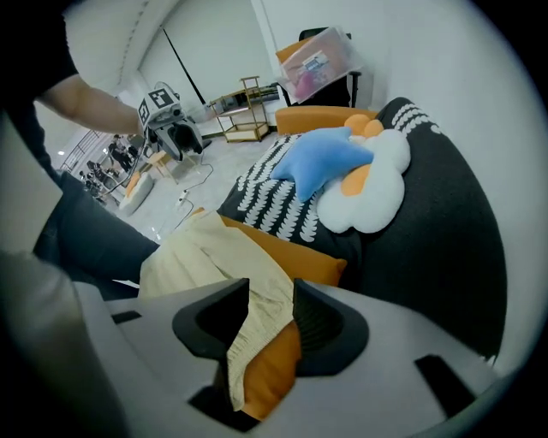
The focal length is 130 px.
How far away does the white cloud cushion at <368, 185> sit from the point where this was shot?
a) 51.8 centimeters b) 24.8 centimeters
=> b)
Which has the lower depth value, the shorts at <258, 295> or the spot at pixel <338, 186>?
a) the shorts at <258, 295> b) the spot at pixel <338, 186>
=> a)
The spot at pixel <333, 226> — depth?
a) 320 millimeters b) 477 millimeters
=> a)
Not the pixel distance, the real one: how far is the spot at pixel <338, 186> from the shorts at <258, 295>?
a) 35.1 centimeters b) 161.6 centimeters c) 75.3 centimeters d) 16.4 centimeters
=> a)
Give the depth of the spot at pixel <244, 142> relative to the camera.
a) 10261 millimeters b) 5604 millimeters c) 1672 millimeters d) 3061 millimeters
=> c)
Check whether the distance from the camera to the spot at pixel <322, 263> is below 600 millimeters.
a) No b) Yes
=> b)
